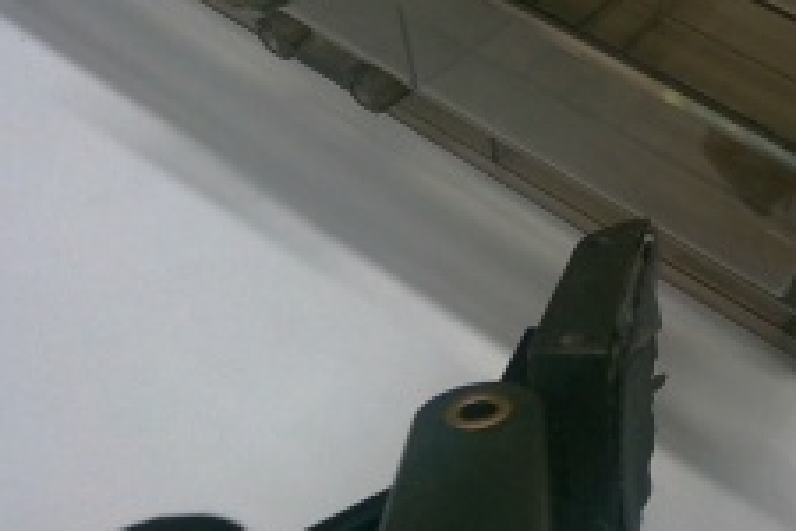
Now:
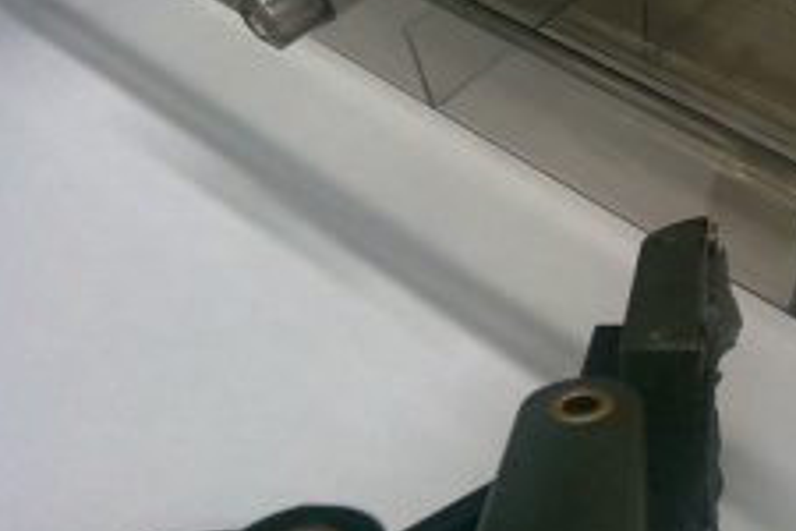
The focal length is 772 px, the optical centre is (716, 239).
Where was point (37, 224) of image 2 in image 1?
out of view
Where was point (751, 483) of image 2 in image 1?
out of view
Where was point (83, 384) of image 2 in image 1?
out of view
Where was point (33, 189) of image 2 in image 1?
out of view
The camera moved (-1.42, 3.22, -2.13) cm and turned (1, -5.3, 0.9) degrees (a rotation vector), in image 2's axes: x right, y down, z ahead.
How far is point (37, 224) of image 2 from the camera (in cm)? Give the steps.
In image 1: out of view, so can't triangulate
Depth ≈ 15.9 cm
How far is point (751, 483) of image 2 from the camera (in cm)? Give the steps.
In image 1: out of view, so can't triangulate
Depth ≈ 13.5 cm
